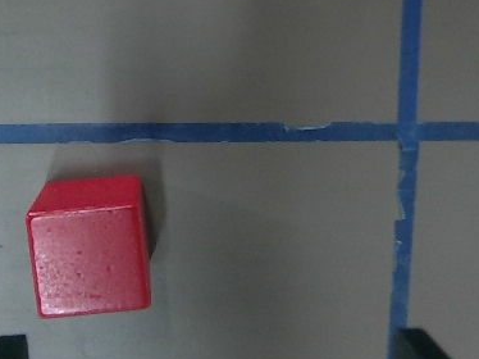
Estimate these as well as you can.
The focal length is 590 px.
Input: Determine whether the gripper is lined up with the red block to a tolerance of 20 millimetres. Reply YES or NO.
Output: NO
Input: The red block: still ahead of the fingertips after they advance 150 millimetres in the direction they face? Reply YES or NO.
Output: NO
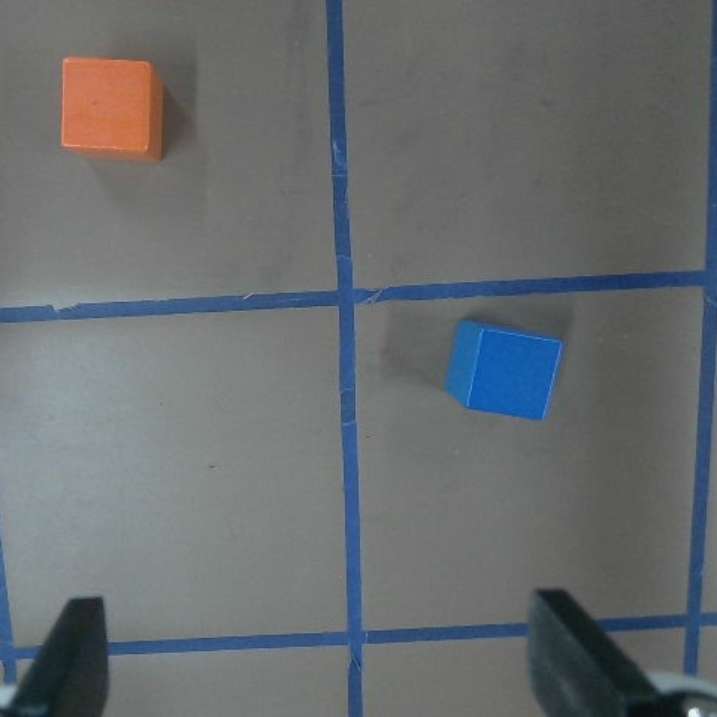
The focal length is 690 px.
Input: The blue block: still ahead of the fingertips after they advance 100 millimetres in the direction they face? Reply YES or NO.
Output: YES
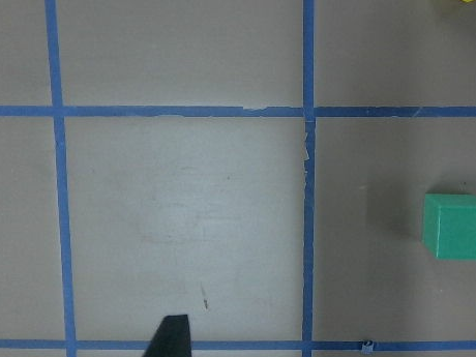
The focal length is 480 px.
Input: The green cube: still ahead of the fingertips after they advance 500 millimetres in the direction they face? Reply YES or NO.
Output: NO
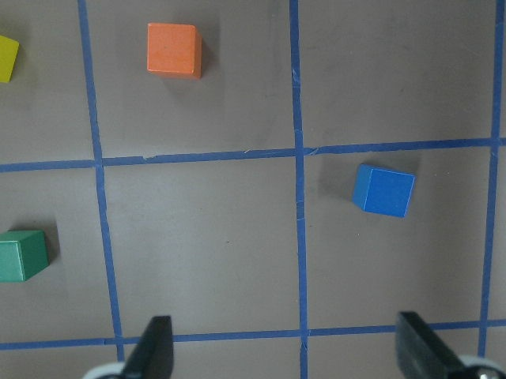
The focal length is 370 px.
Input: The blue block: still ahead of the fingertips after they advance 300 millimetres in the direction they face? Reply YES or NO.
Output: NO
